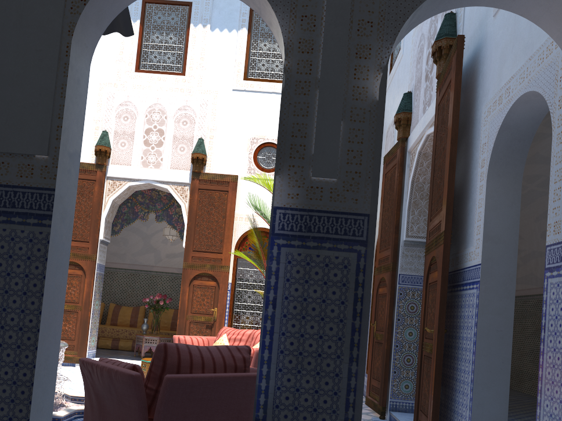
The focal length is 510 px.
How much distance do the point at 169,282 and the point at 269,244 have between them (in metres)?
7.26

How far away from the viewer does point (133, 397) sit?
6.95 feet

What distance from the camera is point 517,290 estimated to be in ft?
23.7

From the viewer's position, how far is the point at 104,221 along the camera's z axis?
21.0 feet

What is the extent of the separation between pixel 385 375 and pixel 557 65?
2.97 metres

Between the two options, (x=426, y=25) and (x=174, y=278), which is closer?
(x=426, y=25)

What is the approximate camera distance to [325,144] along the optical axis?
5.60 ft

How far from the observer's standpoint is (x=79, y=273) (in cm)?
619

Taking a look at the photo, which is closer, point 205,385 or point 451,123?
point 205,385

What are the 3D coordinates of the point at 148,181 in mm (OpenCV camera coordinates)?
(-1662, -357, 6488)

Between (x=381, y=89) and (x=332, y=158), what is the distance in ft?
0.86

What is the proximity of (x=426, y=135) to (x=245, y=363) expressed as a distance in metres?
2.53

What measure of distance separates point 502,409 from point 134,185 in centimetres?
519

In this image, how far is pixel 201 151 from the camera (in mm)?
6448

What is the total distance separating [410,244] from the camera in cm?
450

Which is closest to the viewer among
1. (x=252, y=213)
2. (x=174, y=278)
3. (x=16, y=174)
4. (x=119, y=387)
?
(x=16, y=174)

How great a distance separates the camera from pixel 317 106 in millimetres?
1740

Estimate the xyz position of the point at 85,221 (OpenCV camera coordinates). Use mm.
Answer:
(-2423, 137, 6323)

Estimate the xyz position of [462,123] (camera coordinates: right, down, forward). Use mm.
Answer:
(1106, -523, 3223)

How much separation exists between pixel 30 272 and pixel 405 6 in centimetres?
151

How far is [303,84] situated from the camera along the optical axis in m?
1.76

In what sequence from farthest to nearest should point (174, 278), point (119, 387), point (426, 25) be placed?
1. point (174, 278)
2. point (426, 25)
3. point (119, 387)
